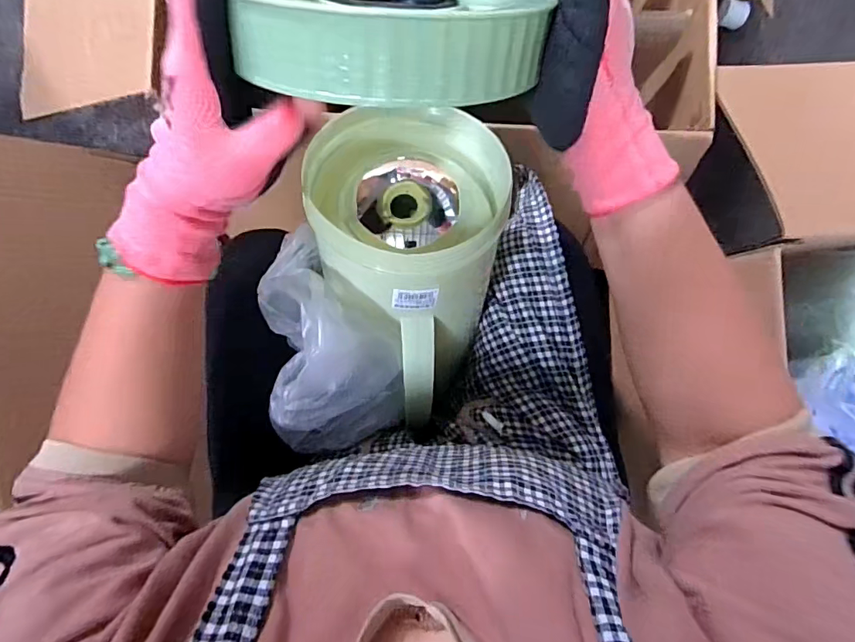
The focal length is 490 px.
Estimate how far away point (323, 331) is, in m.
0.33
